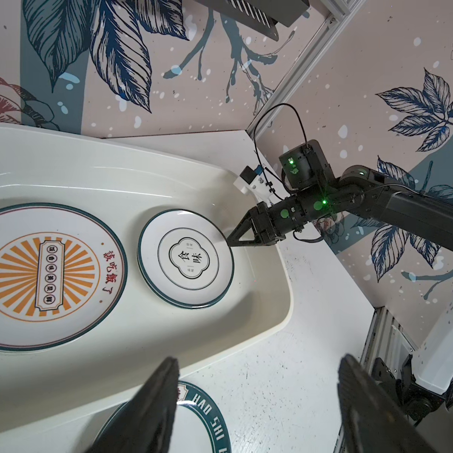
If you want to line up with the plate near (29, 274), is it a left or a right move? The plate near (29, 274)? left.
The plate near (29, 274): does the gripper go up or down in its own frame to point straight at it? It's down.
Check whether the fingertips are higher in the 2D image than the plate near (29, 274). No.
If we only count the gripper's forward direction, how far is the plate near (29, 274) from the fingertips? Approx. 19.1cm.
